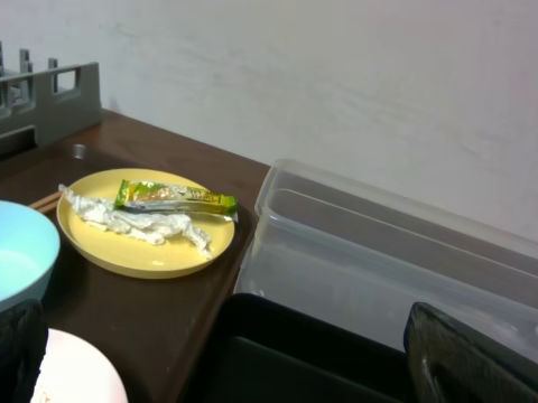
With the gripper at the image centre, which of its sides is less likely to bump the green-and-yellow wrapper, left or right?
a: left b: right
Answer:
b
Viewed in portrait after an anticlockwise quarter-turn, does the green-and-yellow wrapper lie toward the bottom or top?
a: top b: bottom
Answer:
b
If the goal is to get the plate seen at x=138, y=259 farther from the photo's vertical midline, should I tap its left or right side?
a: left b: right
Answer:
b
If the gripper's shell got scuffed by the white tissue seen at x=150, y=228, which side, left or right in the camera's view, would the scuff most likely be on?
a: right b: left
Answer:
b
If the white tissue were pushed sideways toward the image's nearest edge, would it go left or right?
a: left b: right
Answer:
a
